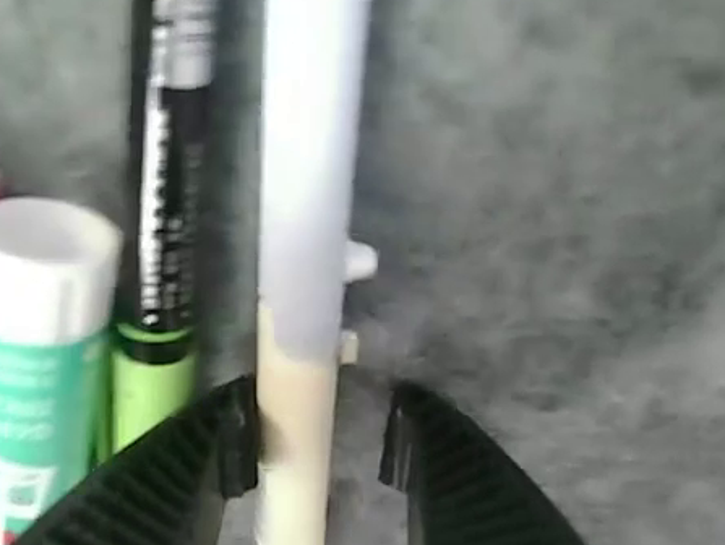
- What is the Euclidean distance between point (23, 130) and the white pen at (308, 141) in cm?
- ~4.3cm
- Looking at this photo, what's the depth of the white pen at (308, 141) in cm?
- ~8.8cm
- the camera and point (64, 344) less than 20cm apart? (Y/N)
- Y
